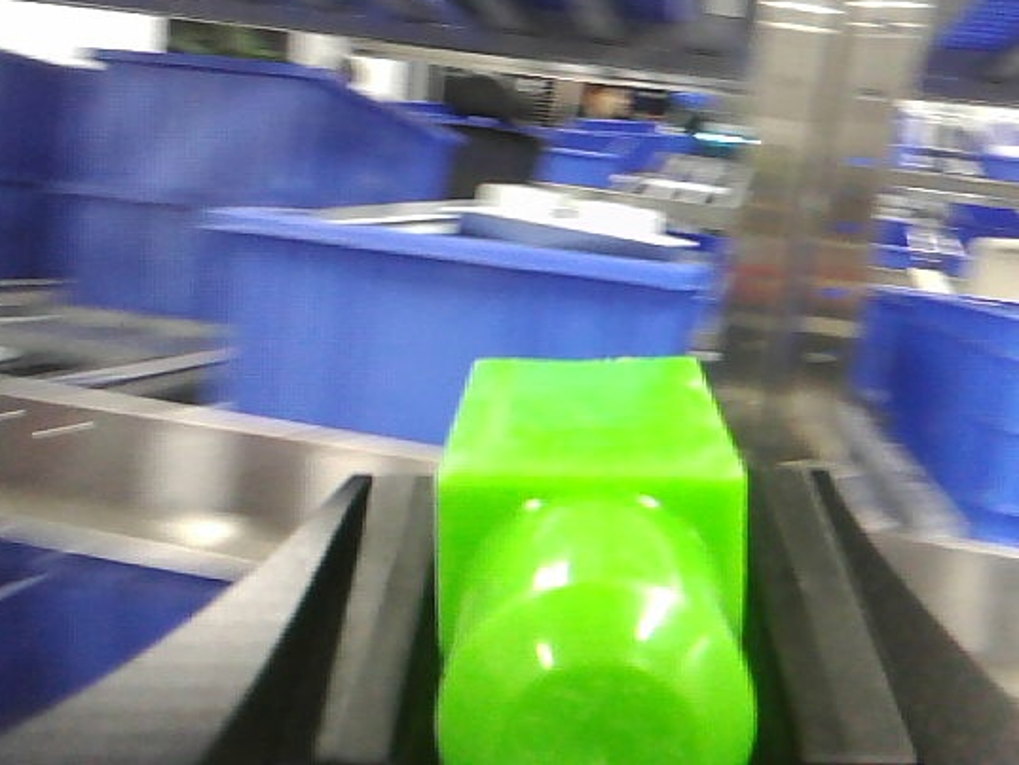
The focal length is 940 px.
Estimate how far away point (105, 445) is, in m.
0.68
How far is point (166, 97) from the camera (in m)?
1.03
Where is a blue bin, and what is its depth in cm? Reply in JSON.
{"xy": [463, 331], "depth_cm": 65.1}
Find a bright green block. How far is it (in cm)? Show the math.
Location: (594, 445)
Opposite edges: (437, 559), (746, 559)
Span in pixels = 746 − 437 = 309 px
Real span ≈ 3.1 cm
Distance from the camera = focal length × real span ÷ span in pixels = 940 × 3.1 ÷ 309 = 9.4 cm
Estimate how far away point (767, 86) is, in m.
0.72
